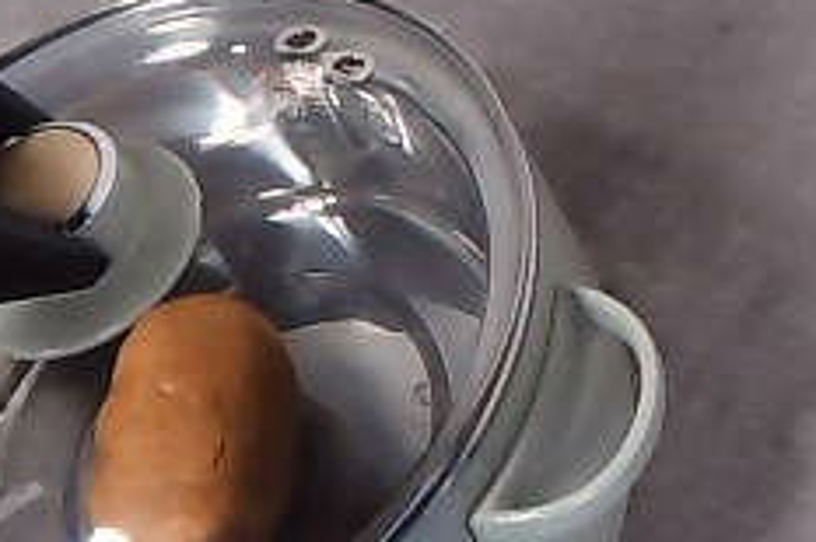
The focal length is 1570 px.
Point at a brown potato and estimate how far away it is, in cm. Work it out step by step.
Pixel: (194, 459)
Edges: (94, 434), (296, 456)
Span in pixels = sqrt((296 - 94)^2 + (456 - 434)^2) = 203 px
True span: about 5.9 cm
Depth = focal length * true span / span in pixels = 1570 * 5.9 / 203 = 45.6 cm
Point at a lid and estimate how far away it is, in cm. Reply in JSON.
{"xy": [351, 152], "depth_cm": 51.5}
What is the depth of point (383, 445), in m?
0.511
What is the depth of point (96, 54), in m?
0.516
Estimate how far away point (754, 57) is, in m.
0.620
